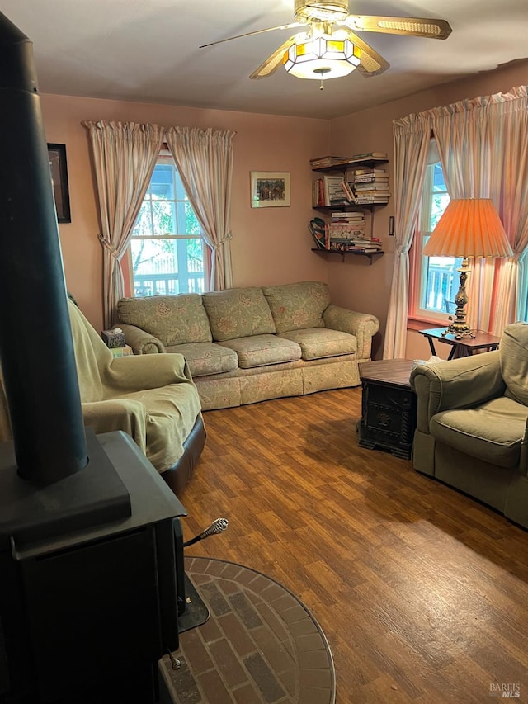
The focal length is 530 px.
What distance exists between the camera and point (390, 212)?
4625 mm

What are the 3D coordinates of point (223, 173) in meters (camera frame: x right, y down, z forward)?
(-0.35, -1.57, 4.72)

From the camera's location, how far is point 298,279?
541 cm

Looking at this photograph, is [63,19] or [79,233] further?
[79,233]

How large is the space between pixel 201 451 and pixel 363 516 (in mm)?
1089

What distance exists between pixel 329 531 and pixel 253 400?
6.20ft

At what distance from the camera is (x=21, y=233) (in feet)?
3.93

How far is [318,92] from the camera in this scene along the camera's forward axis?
4.07 meters

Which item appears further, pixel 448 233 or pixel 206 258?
pixel 206 258

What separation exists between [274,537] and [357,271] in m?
3.23

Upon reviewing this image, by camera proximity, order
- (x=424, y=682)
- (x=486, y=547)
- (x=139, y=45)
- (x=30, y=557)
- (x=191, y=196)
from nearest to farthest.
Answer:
(x=30, y=557) < (x=424, y=682) < (x=486, y=547) < (x=139, y=45) < (x=191, y=196)

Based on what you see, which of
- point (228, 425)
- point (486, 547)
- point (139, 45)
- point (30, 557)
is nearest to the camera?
point (30, 557)

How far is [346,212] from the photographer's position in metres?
5.02

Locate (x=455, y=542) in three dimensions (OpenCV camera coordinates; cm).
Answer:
(87, 86, 242)

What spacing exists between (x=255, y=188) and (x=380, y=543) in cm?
356

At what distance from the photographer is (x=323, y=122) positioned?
5.20 meters

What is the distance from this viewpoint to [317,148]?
5223mm

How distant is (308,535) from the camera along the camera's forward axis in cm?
249

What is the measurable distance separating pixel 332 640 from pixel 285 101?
3958 millimetres

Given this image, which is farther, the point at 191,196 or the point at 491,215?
the point at 191,196

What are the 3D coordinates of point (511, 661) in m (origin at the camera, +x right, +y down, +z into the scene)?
(0.82, 1.02, 1.76)

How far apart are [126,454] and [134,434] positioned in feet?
3.06

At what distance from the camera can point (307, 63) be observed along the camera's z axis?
7.50ft
